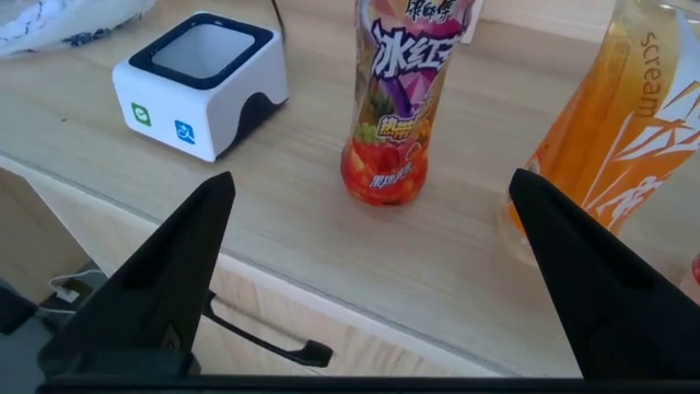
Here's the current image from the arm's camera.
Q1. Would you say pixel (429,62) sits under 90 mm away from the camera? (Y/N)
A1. N

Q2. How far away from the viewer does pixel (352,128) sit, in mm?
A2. 232 mm

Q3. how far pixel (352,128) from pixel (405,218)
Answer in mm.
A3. 83 mm

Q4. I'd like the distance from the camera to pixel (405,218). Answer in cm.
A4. 27.2 cm

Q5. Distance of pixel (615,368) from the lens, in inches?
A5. 3.0 in

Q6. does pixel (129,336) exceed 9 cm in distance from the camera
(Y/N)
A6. N

